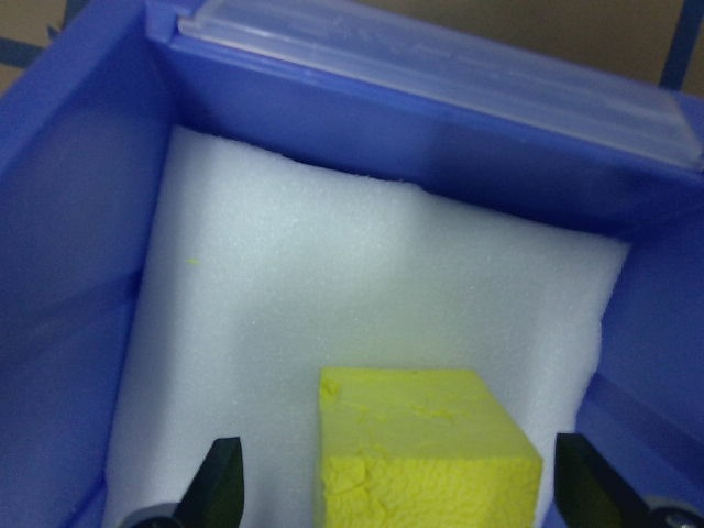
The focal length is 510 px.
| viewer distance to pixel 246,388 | 196mm |
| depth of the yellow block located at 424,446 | 143mm |
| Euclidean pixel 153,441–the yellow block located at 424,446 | 118mm |
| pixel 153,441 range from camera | 203mm |
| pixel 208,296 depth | 190mm |
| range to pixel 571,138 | 148mm |
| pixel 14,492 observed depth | 140mm |
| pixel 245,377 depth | 196mm |
